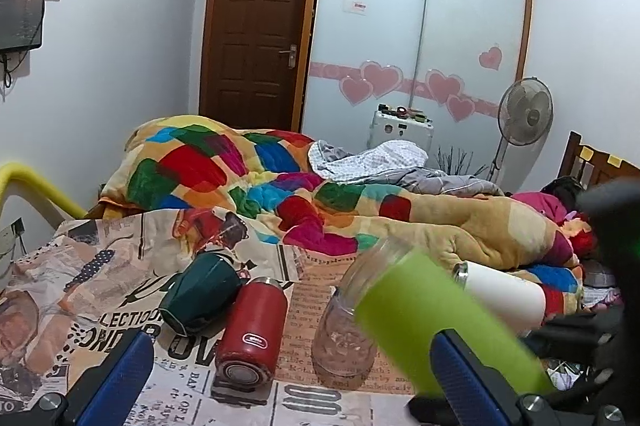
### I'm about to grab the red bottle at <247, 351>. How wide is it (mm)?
57

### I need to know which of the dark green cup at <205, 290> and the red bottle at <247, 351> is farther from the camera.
dark green cup

